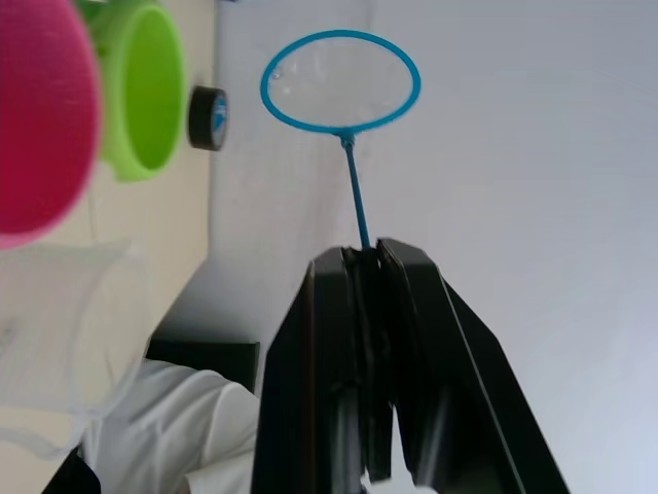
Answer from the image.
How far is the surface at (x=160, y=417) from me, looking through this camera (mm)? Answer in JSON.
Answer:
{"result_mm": 636}
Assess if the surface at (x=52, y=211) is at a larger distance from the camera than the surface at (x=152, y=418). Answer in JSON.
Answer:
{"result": false}
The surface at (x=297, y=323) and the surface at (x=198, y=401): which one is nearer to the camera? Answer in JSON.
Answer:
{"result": "surface at (x=297, y=323)"}
